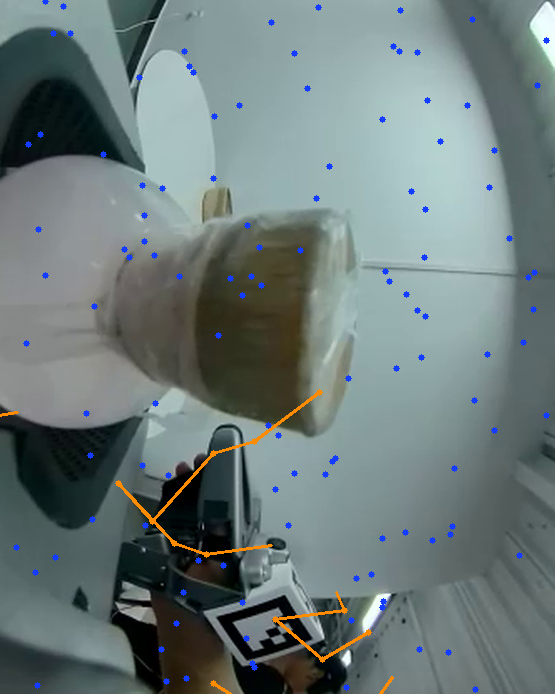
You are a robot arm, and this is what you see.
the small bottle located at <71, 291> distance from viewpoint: 6.0 cm
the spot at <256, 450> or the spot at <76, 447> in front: the spot at <76, 447>
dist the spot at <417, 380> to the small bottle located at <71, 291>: 120.5 cm
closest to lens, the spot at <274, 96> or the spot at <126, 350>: the spot at <126, 350>
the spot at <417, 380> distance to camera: 104.9 cm
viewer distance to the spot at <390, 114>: 82.7 cm
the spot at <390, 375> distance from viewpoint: 105.2 cm
